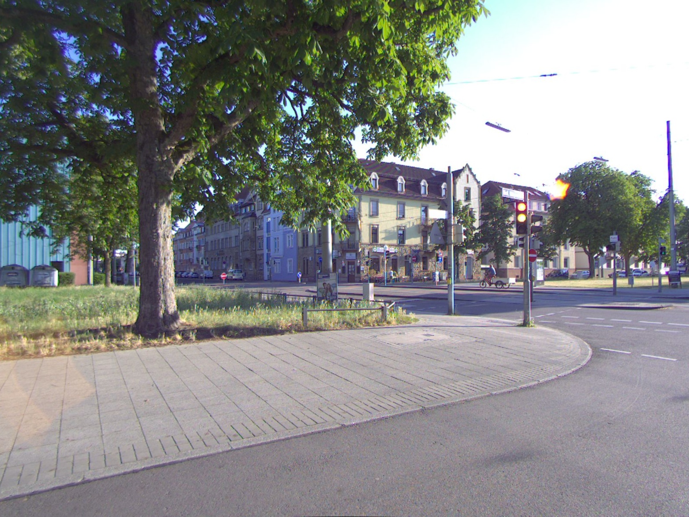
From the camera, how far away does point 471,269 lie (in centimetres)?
6633

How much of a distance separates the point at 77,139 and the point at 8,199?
2.46 metres

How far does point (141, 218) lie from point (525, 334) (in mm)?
7809

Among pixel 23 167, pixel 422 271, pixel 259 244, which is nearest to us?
pixel 23 167

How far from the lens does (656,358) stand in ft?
22.2

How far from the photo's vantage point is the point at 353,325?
922cm

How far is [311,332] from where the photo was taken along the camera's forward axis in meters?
8.34

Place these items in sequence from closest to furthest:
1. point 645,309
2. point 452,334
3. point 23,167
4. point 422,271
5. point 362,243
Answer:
1. point 452,334
2. point 23,167
3. point 645,309
4. point 362,243
5. point 422,271

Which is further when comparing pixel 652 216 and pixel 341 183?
pixel 652 216

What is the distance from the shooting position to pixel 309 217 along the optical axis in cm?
1179

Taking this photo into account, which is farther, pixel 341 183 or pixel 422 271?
pixel 422 271

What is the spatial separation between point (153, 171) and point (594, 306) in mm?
14513

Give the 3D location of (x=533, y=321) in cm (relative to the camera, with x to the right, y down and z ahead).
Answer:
(513, 163, 1142)

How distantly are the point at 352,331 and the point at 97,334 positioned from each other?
451cm

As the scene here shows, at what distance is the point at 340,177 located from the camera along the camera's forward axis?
10.8 metres

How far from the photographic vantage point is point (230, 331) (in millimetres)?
7938

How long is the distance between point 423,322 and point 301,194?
488 centimetres

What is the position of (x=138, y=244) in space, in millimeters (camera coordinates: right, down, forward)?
(-3715, -238, 7673)

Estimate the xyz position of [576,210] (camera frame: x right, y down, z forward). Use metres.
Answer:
(31.68, -6.29, 57.55)

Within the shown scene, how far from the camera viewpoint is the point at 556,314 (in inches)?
526

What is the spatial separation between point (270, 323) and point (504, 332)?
193 inches

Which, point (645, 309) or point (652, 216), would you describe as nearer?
point (645, 309)

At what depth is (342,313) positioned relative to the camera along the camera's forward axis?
10494mm
